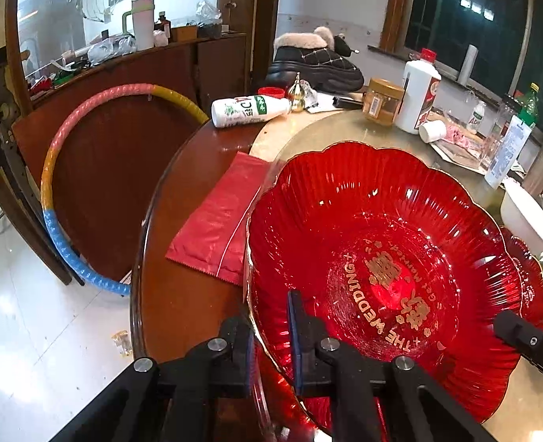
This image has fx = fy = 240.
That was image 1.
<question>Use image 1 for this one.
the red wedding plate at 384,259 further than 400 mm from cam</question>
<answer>no</answer>
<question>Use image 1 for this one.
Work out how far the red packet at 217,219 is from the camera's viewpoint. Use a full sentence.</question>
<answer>The photo places the red packet at 217,219 at a depth of 238 mm.</answer>
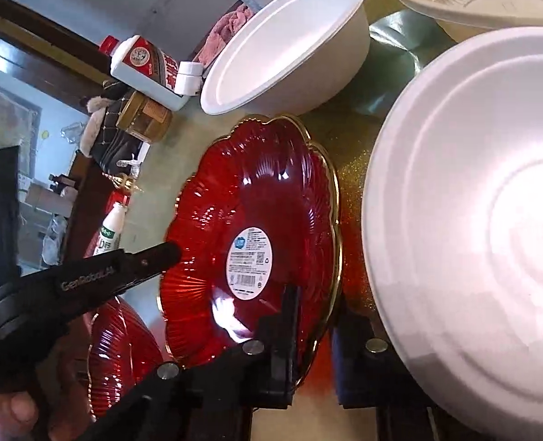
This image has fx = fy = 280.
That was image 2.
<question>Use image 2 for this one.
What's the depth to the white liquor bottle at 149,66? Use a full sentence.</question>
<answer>The estimated depth of the white liquor bottle at 149,66 from the camera is 354 mm.</answer>
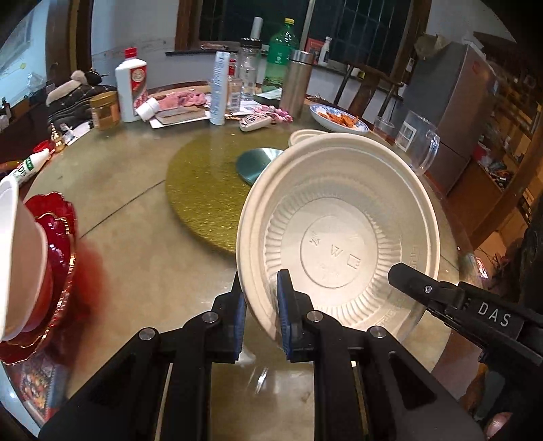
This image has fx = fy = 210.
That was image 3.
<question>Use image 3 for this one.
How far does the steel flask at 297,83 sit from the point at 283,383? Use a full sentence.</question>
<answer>The direct distance between the point at 283,383 and the steel flask at 297,83 works out to 582 mm.</answer>
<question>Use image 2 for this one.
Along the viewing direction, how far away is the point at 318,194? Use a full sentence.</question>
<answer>The point at 318,194 lies at roughly 128 mm from the camera.</answer>
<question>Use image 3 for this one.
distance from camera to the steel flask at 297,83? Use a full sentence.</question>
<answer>The distance from the camera to the steel flask at 297,83 is 439 mm.</answer>
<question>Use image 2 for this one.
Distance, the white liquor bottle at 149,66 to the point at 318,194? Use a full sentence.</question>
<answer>The distance of the white liquor bottle at 149,66 from the point at 318,194 is about 383 mm.</answer>
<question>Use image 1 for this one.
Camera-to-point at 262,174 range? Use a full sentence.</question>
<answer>The camera is separated from the point at 262,174 by 292 mm.</answer>
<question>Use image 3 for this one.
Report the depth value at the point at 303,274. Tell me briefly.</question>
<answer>The depth of the point at 303,274 is 143 mm.</answer>
